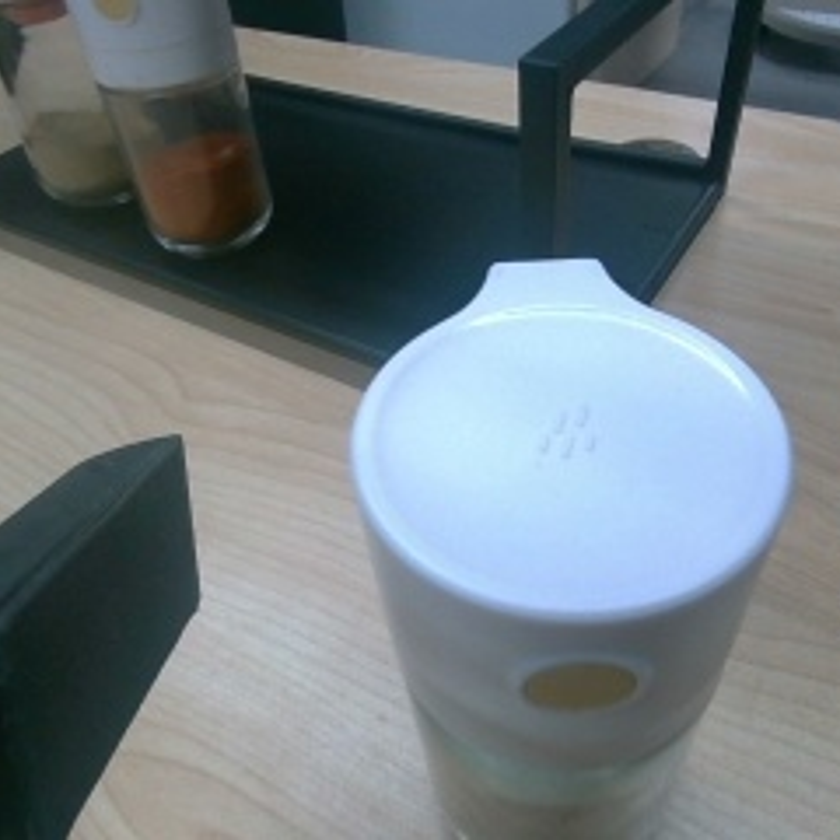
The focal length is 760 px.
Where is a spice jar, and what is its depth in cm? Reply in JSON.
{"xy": [162, 43], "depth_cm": 31.8}
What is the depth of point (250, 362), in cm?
36.4
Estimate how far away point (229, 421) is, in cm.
33.7
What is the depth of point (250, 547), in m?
0.290
